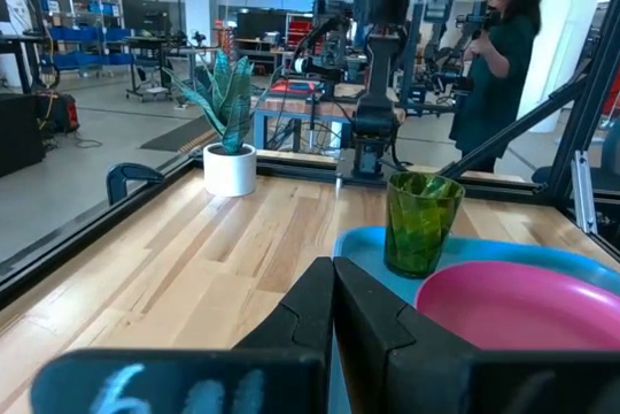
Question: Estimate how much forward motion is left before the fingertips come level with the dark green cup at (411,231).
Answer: Something like 31.0 centimeters.

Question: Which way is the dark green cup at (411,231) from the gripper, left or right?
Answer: For the dark green cup at (411,231), it's right.

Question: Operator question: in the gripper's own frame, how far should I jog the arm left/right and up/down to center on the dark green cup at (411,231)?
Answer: Shift 12.0 centimeters right and 11.9 centimeters down.

